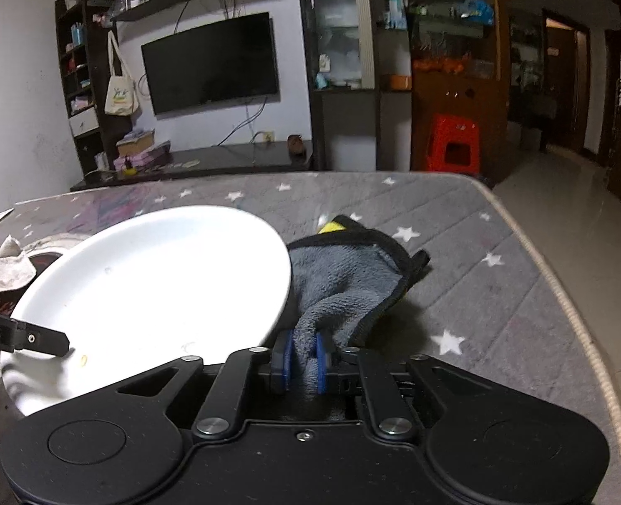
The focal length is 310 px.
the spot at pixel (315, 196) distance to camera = 15.1 in.
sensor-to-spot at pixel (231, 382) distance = 2.8 in.
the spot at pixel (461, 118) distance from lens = 64.2 in.
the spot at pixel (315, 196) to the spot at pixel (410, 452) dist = 13.9 in.
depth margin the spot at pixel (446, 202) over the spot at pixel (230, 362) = 10.7 in.
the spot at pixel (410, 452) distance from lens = 1.8 in.
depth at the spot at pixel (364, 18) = 51.0 in.
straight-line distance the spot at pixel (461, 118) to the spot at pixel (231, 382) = 79.5 in.
